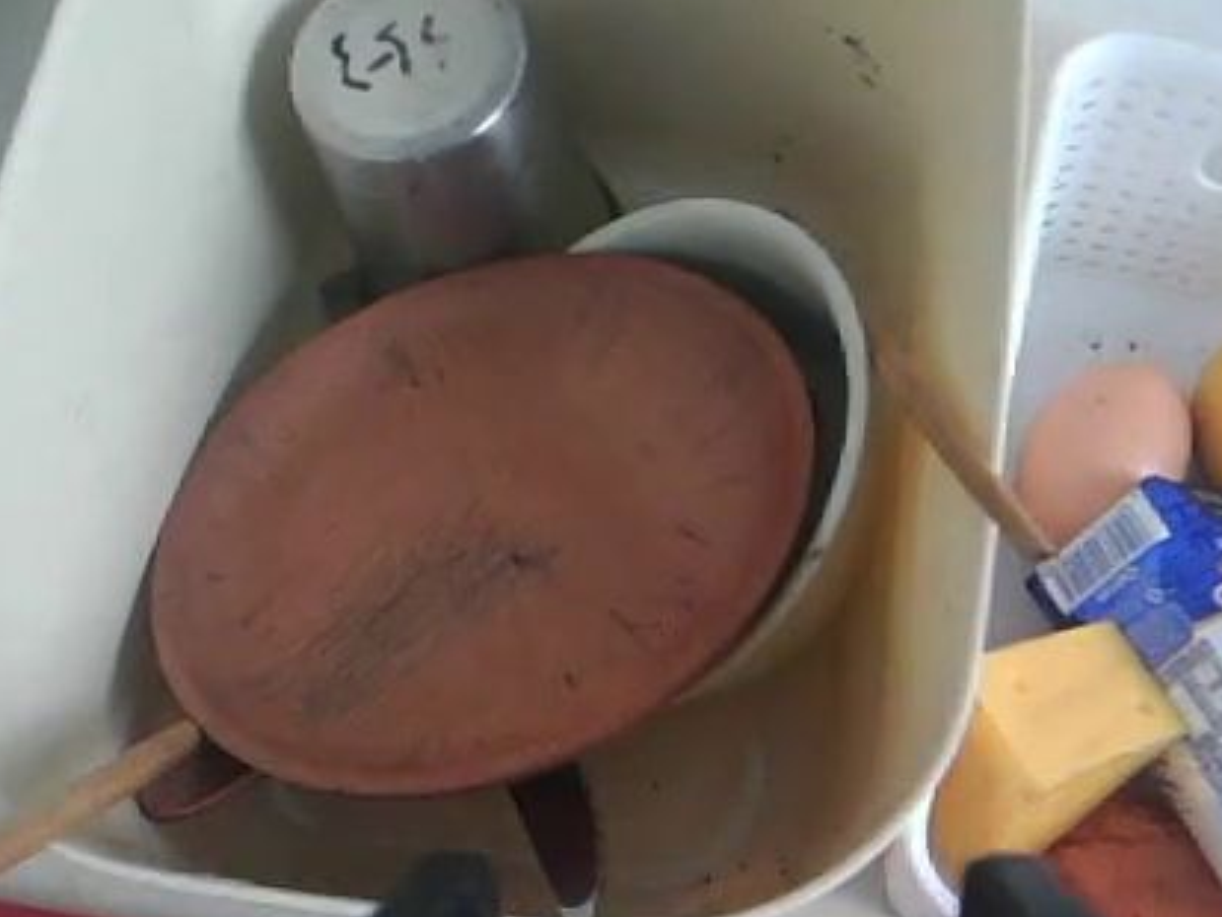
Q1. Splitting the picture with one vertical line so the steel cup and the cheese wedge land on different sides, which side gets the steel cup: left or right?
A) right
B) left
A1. B) left

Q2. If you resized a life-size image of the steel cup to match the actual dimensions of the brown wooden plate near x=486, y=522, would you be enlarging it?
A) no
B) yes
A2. B) yes

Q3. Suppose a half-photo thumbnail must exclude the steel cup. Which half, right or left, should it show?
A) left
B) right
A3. B) right

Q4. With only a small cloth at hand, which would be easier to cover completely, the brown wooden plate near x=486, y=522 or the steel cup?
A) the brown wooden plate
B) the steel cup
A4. B) the steel cup

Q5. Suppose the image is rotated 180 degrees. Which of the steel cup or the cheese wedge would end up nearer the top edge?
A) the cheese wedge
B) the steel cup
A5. A) the cheese wedge

